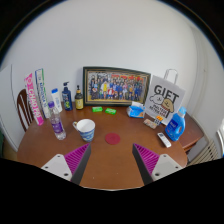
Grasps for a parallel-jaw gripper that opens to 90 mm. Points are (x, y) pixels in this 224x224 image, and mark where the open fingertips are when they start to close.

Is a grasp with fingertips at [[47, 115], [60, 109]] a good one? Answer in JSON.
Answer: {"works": false, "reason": "misses"}

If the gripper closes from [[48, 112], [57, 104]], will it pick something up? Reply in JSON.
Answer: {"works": true}

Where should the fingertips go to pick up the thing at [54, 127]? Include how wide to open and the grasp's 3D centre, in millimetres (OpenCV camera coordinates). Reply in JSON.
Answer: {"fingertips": [[46, 111], [58, 105]], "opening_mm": 68, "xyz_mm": [-283, -14, 338]}

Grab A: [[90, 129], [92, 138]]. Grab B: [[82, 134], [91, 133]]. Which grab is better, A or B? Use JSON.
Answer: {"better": "A", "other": "too_narrow"}

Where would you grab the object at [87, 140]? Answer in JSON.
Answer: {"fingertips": [[77, 135], [95, 132]]}

